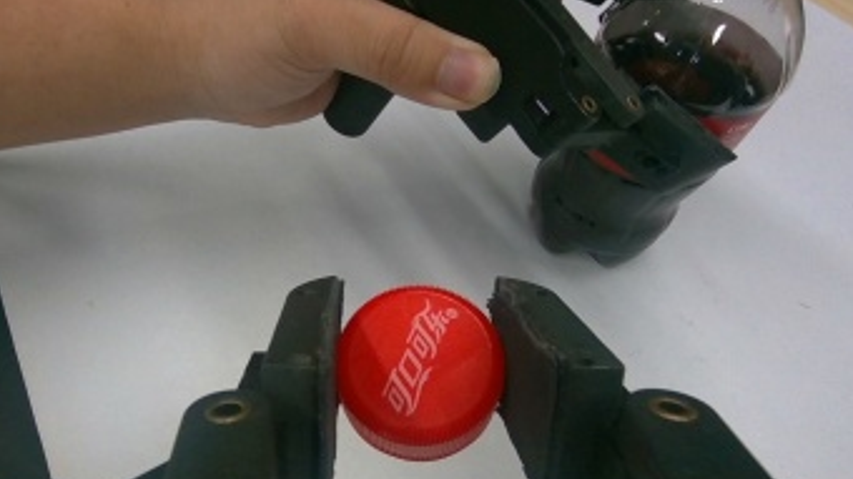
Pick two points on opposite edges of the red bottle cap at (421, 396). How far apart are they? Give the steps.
Physical size ≈ 2.8 cm
Edge pixels: (421, 287), (421, 460)
Size in pixels = 460 - 287 = 173 px
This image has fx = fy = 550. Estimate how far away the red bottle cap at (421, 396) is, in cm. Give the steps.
Distance = focal length · physical size / size in pixels = 550 · 2.8 / 173 = 8.9 cm
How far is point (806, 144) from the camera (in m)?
0.28
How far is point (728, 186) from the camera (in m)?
0.27
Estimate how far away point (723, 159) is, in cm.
17.3
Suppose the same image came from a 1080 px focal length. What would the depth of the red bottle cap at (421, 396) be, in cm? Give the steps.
Distance = focal length · physical size / size in pixels = 1080 · 2.8 / 173 = 17.5 cm
